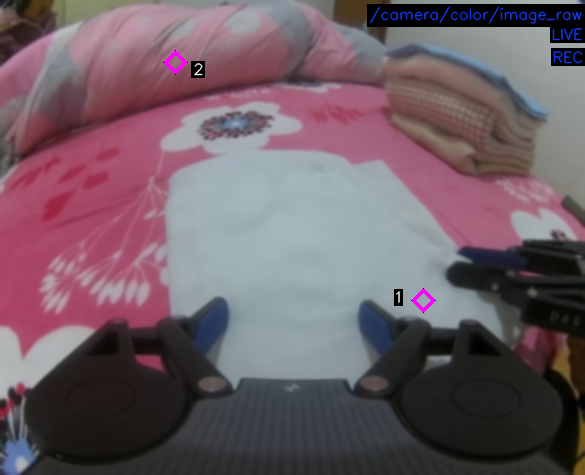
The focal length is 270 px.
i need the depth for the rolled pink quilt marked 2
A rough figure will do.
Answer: 46 centimeters.
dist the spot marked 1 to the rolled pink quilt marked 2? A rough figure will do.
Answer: 62 centimeters.
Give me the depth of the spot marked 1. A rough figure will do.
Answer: 17 centimeters.
